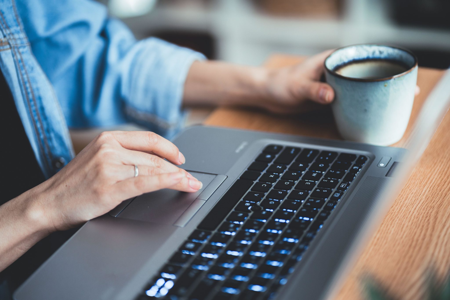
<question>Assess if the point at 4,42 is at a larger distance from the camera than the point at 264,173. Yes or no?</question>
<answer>yes</answer>
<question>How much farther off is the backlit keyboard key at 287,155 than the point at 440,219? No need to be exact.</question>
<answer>3 inches</answer>
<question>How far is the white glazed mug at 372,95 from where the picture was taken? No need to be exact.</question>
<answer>21 inches</answer>
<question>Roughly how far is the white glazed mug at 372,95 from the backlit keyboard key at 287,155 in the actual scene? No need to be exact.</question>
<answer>3 inches</answer>
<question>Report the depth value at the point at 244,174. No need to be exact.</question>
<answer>22 inches</answer>
